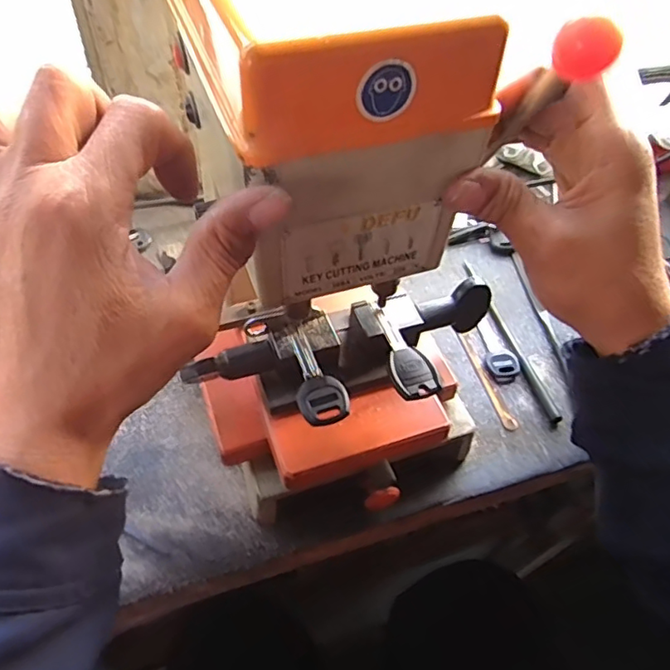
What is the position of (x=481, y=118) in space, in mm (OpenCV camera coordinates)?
(61, -90, 240)

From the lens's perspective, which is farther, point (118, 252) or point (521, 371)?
point (521, 371)

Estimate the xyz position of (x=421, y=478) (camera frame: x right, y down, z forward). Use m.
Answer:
(0.060, 0.100, 0.403)

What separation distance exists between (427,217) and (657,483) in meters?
0.174

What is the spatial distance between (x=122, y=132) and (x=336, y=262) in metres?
0.115

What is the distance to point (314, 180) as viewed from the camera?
237 millimetres

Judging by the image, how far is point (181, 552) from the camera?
0.368 m

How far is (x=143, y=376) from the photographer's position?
21.4 centimetres

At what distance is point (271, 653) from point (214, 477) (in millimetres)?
296

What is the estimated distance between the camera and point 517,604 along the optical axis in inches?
25.18

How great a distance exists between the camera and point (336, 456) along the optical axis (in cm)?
32.6

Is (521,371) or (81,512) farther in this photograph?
(521,371)

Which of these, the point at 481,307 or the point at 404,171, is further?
the point at 481,307

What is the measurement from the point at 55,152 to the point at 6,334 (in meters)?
0.068

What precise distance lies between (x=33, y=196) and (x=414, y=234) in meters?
0.170

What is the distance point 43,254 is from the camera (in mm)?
200

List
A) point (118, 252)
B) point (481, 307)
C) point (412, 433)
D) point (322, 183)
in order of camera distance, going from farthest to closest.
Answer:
point (481, 307) → point (412, 433) → point (322, 183) → point (118, 252)

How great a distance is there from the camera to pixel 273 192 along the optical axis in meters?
0.214

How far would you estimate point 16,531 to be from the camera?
203mm

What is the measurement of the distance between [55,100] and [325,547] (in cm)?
30.6

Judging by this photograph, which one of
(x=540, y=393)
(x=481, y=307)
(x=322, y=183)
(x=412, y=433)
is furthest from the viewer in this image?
(x=540, y=393)

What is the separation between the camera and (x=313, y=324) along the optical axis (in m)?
0.347

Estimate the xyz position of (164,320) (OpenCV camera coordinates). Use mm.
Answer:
(-61, -5, 208)
